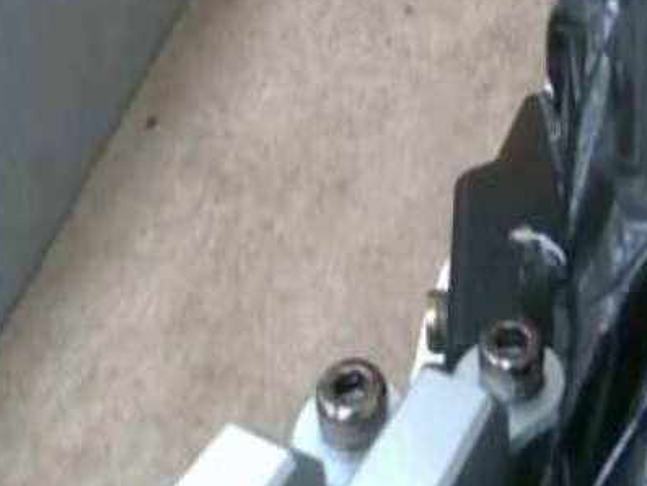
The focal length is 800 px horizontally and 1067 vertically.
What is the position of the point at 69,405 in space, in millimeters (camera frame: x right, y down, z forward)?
(-166, 80, 585)

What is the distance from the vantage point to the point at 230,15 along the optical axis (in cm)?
76.8

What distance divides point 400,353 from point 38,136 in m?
0.302

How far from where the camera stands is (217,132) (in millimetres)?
689

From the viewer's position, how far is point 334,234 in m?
0.599

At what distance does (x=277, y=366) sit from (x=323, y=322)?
37 millimetres

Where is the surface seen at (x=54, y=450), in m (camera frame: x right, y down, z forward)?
(-0.170, 0.099, 0.570)

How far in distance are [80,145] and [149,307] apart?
136 mm

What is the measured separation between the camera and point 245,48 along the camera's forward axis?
73.9 cm

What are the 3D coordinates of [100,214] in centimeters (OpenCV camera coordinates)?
(-17.3, -1.9, 67.6)

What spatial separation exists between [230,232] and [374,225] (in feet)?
0.366

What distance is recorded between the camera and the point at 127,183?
0.686 m

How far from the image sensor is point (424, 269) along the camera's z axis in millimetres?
559

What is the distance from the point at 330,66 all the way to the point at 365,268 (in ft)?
0.587

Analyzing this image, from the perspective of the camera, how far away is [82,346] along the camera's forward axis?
0.610 metres

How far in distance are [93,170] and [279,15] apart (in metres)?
0.191

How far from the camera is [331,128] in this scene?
658mm

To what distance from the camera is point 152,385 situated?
57.3 centimetres
